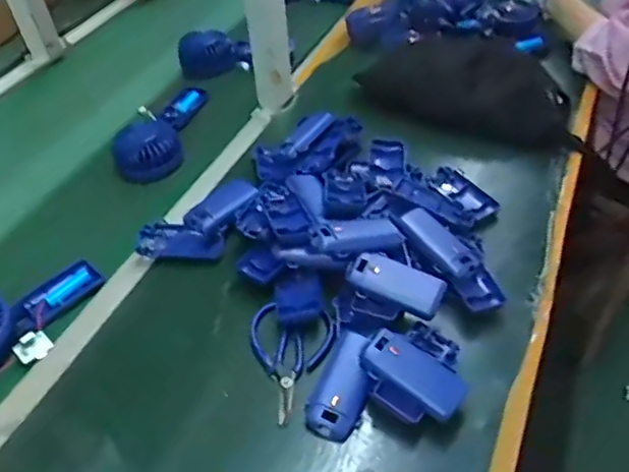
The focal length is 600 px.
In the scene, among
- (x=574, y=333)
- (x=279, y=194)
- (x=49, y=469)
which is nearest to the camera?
(x=49, y=469)

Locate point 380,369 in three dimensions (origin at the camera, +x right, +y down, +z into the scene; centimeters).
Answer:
(5.7, 11.6, 52.3)

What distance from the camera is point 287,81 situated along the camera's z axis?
32.75 inches

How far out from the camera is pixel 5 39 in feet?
3.235

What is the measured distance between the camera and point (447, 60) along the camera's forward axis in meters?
0.939

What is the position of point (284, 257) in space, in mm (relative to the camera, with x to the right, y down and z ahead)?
(-31, 22, 619)

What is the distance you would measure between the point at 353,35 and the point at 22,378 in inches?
28.90

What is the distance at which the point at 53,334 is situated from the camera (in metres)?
0.620

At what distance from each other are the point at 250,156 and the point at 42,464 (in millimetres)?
424

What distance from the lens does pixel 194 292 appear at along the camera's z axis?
2.363 feet

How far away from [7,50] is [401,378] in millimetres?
856

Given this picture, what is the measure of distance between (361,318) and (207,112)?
1.805ft

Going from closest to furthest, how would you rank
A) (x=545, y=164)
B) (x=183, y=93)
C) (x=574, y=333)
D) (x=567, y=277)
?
(x=545, y=164) < (x=183, y=93) < (x=567, y=277) < (x=574, y=333)

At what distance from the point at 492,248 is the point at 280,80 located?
371 mm

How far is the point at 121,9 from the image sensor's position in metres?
1.058

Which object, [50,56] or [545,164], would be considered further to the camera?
[50,56]

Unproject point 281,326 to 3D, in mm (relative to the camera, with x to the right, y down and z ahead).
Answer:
(-32, 88, 590)

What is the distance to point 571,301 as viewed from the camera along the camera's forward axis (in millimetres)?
1375

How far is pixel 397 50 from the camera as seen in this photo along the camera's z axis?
38.19 inches

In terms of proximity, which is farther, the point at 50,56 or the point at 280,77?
the point at 50,56

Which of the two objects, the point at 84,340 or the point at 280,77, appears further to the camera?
the point at 280,77

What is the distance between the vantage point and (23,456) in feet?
1.685

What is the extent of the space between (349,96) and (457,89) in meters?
0.172
